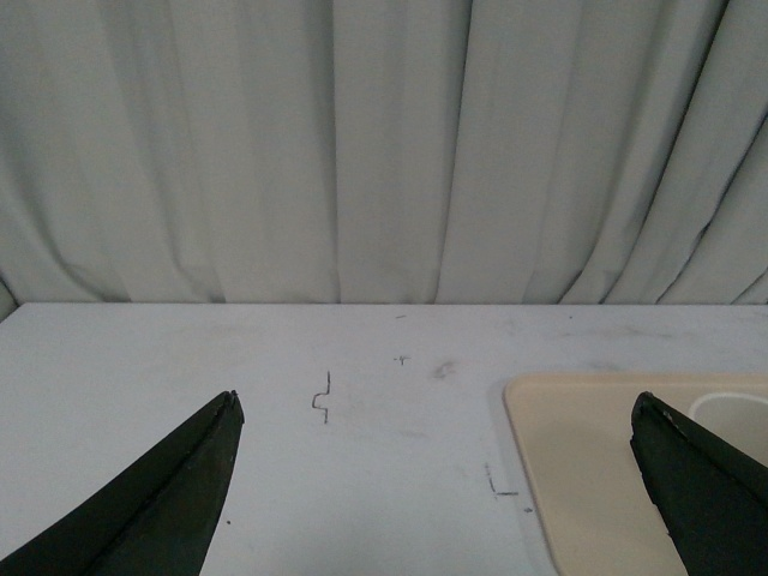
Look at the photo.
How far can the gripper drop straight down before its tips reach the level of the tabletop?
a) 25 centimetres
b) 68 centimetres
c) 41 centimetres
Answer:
a
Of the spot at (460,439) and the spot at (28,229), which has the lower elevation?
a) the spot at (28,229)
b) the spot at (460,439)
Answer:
b
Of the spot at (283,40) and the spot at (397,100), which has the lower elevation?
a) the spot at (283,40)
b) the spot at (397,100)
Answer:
b
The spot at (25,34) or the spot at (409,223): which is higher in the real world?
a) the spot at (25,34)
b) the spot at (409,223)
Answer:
a
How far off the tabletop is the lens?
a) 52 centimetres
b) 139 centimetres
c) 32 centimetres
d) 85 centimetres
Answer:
c
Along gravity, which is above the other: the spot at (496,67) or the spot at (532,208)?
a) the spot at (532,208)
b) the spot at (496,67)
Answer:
b
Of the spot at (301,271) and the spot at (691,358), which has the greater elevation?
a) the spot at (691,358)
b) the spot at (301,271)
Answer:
b
